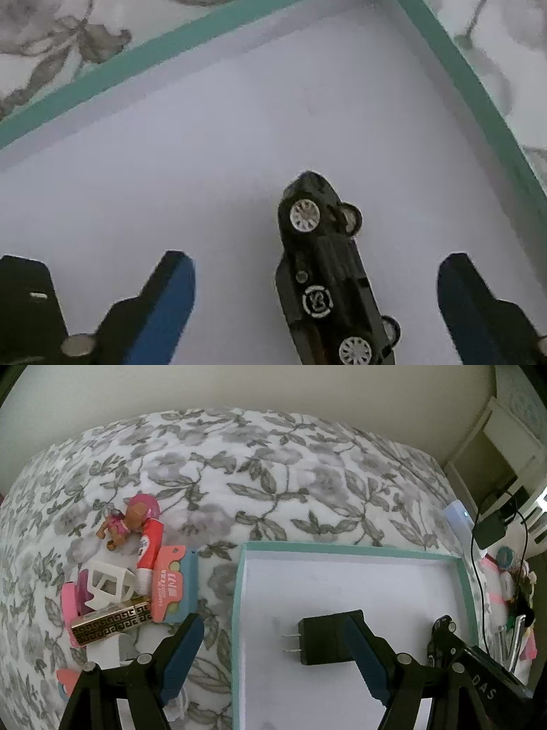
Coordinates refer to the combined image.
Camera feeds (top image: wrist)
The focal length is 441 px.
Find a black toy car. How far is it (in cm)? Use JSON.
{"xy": [333, 296], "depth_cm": 12.3}
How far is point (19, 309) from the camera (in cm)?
13.2
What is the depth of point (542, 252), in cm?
14.4
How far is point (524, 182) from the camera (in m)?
0.142
